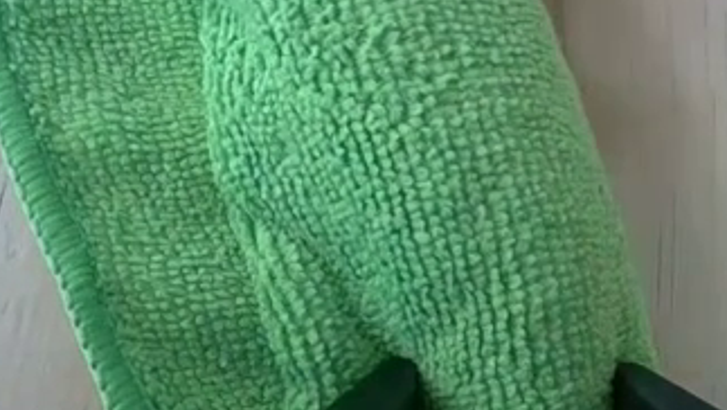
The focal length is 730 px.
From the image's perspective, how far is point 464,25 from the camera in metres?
0.108

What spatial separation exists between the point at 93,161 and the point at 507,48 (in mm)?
74

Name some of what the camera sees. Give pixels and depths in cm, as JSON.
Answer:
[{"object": "roll", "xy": [410, 199], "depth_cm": 10.3}]

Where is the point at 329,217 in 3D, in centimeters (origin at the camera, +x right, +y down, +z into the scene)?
(-0.5, 0.2, 10.9)

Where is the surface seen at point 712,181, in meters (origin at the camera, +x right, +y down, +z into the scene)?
(0.061, -0.004, 0.122)

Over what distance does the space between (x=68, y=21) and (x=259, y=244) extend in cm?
6.3

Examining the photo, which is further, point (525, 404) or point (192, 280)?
point (192, 280)

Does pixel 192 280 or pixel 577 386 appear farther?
pixel 192 280

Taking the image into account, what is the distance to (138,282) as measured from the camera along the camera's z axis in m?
0.126

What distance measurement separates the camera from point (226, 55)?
0.398 feet

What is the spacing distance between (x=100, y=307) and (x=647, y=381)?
0.286 ft

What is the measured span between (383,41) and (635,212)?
52mm

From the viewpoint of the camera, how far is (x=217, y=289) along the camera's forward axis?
0.124 m

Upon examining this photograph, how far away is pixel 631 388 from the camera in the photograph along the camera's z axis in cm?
9.0

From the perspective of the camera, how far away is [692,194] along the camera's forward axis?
122 mm

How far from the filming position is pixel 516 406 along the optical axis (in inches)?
3.79

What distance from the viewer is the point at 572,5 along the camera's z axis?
137 millimetres
